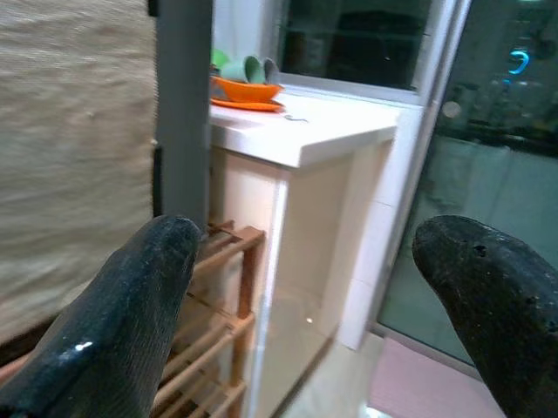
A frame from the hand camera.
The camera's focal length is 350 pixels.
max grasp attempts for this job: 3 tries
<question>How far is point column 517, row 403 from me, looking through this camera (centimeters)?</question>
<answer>6.7 centimetres.</answer>
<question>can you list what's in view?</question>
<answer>there are two black gripper fingers, a counter with some colorful dishes, a wooden slatted rack, a window, a glass door, a pinkish mat and a beige textured surface on the left.</answer>
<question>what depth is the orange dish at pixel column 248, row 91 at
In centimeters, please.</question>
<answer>84.9 centimetres.</answer>
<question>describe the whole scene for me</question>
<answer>it's an indoor spot that looks like a kitchen or utility area, seen a bit blurry from between two dark gripper fingers. a white-topped counter stands in the middle with a wooden slatted rack beside it and a window behind. on the right there's a glass door with a pinkish mat on the floor in front of it.</answer>
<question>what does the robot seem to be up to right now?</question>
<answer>the gripper is open and empty, so no clear task is visible yet.</answer>
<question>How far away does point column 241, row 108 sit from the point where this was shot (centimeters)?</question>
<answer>83.9 centimetres.</answer>
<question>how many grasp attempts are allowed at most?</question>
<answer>up to 3 tries are allowed.</answer>
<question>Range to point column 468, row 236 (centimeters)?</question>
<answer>8.0 centimetres.</answer>
